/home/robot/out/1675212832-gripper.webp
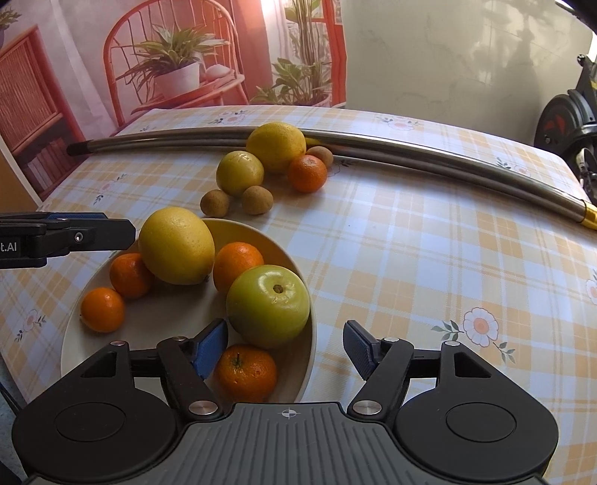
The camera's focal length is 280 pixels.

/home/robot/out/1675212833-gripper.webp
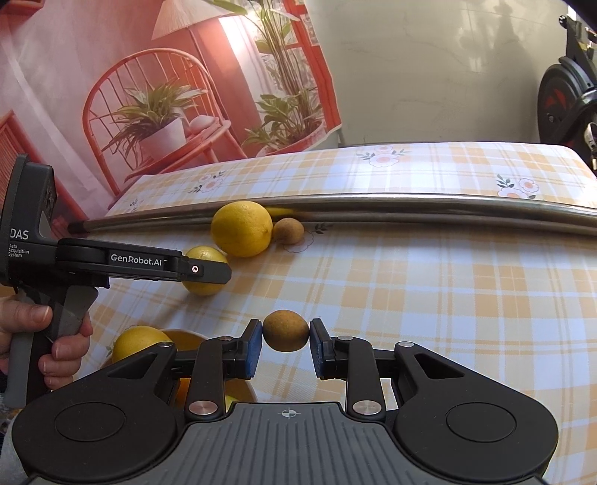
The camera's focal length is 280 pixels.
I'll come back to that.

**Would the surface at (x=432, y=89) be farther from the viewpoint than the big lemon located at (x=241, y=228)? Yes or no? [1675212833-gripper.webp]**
yes

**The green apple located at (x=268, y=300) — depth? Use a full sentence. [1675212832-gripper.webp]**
As far as I can tell, the green apple located at (x=268, y=300) is 14.4 cm from the camera.

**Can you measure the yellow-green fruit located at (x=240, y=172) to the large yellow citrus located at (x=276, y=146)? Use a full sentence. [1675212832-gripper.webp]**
A straight line from the yellow-green fruit located at (x=240, y=172) to the large yellow citrus located at (x=276, y=146) would be 4.6 cm long.

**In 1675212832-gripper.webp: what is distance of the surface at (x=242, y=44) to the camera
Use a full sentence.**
The camera is separated from the surface at (x=242, y=44) by 67.1 cm.

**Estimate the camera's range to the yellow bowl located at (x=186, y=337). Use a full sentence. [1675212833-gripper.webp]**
The z-distance from the camera to the yellow bowl located at (x=186, y=337) is 20.4 cm.

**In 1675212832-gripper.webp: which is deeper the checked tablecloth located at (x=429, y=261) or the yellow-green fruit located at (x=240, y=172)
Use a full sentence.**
Of the checked tablecloth located at (x=429, y=261) and the yellow-green fruit located at (x=240, y=172), the one farther from the camera is the yellow-green fruit.

